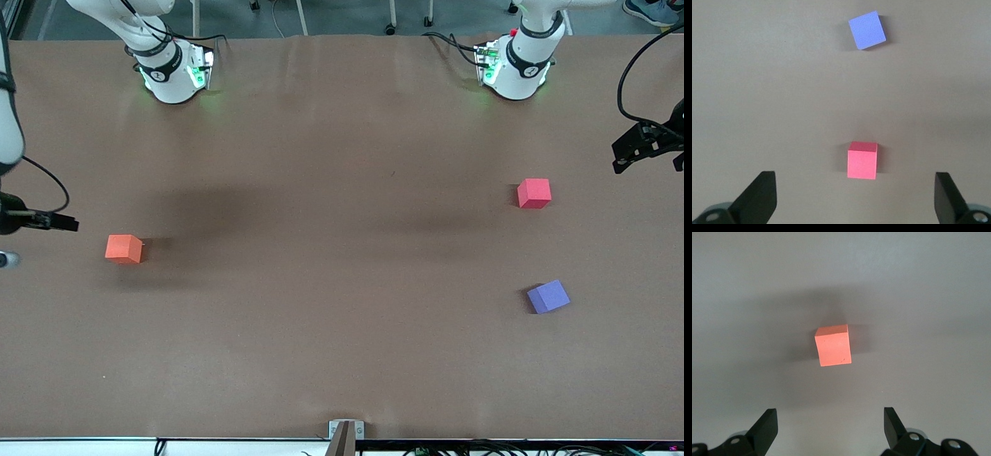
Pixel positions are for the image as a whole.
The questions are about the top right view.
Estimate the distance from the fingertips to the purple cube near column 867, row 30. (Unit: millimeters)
414 mm

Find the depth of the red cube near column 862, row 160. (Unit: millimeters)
575 mm

